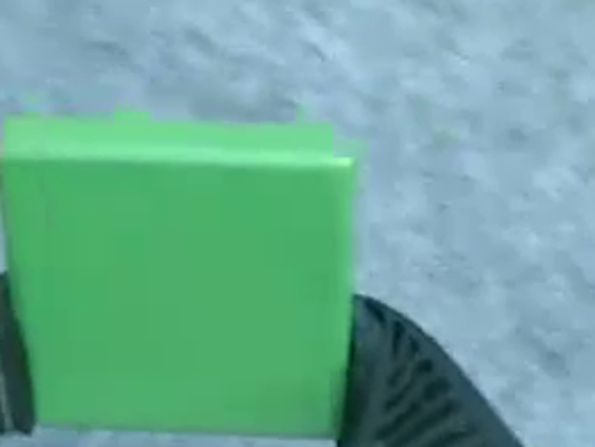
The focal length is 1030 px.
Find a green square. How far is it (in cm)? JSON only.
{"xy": [178, 252], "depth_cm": 10.7}
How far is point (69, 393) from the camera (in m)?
0.12
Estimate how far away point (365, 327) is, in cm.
11.5
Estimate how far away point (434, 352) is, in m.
0.11
